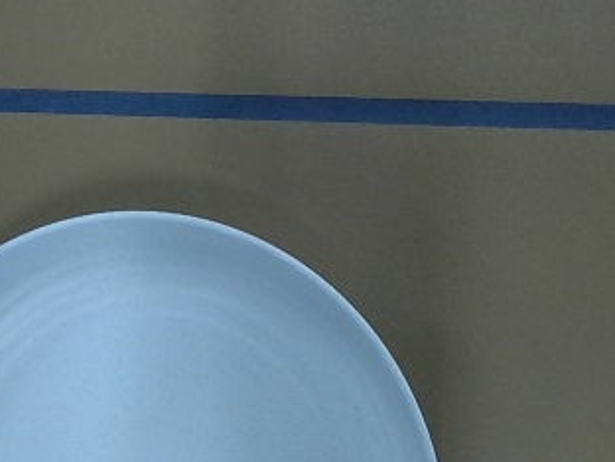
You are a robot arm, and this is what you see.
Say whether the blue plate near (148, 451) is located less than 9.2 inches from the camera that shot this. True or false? false
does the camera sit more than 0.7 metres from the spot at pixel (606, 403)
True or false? false
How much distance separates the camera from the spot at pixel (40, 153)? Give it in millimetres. The spot at pixel (40, 153) sits about 383 millimetres away.
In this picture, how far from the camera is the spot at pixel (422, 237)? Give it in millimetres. 359 millimetres or so.
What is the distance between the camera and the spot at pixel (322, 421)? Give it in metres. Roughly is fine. 0.36 metres from the camera.
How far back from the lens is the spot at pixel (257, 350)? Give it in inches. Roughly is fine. 14 inches or so.
